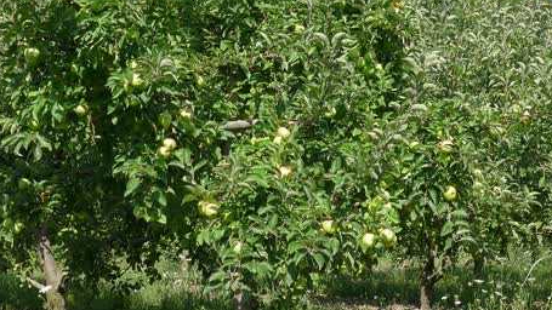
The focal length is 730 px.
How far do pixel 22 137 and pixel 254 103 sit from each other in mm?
1318

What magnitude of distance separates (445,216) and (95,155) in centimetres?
232

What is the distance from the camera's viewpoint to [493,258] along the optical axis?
5.41 m

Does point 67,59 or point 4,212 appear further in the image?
point 4,212

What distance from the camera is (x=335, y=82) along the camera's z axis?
3772mm

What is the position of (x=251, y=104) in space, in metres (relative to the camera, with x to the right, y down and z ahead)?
(-0.14, -0.29, 4.23)

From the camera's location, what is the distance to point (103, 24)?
3.70m

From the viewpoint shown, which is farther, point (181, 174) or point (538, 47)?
point (538, 47)

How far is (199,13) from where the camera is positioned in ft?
14.5

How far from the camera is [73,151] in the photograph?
4.74m

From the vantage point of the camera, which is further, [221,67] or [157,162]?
[221,67]

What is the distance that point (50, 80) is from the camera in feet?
13.1

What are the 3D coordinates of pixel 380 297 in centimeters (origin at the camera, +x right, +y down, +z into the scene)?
(162, 222, 1127)

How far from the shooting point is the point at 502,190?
4.59m

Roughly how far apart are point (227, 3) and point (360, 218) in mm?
1699

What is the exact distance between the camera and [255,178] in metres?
3.45

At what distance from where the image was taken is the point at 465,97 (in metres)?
4.11

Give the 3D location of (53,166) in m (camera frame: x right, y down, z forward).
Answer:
(-1.65, 0.09, 5.48)

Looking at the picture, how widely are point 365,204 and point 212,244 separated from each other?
2.63ft

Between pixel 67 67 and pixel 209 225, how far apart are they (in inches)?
48.8

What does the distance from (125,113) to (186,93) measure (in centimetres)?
35

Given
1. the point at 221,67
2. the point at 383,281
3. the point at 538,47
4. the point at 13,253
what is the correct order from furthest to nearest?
1. the point at 383,281
2. the point at 13,253
3. the point at 538,47
4. the point at 221,67

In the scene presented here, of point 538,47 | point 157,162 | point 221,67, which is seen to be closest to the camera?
point 157,162
